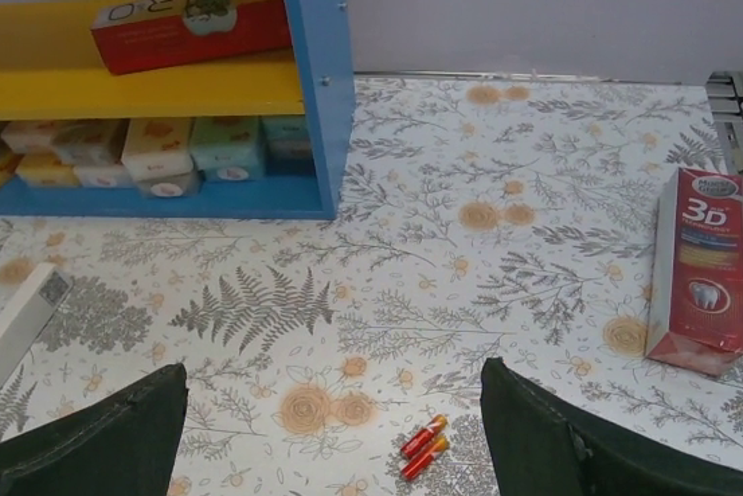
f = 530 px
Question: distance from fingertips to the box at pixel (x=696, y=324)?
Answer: 36.8 centimetres.

